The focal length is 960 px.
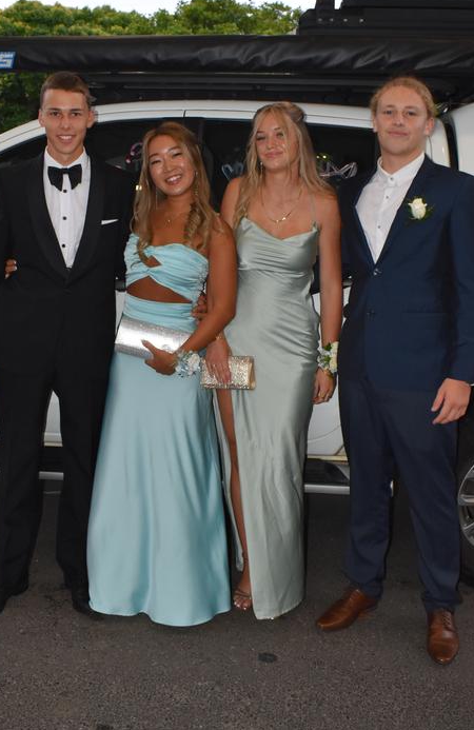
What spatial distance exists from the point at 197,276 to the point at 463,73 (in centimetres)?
131

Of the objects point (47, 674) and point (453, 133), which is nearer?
point (47, 674)

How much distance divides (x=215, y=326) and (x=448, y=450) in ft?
3.06

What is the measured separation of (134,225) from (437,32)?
5.37ft

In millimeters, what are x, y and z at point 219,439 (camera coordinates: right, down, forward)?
(-68, 290, 3747)

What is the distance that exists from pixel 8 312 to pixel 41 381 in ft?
0.93

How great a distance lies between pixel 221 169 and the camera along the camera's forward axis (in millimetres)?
4010

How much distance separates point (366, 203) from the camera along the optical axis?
3434 millimetres

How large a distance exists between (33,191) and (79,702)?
176 centimetres

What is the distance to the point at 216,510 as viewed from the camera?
11.9ft

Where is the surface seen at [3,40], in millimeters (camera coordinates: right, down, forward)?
(-980, -1362, 3935)

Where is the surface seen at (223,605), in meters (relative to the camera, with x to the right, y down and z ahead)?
(-0.05, 0.90, 3.66)

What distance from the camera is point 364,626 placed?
3.73 meters

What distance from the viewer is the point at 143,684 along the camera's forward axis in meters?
3.20

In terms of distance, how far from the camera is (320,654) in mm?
3471

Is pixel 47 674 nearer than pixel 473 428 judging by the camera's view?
Yes

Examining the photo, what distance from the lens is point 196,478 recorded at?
3556mm

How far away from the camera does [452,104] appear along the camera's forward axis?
169 inches

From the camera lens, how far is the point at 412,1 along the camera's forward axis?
4.35 metres

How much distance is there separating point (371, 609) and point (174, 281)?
1.50 metres
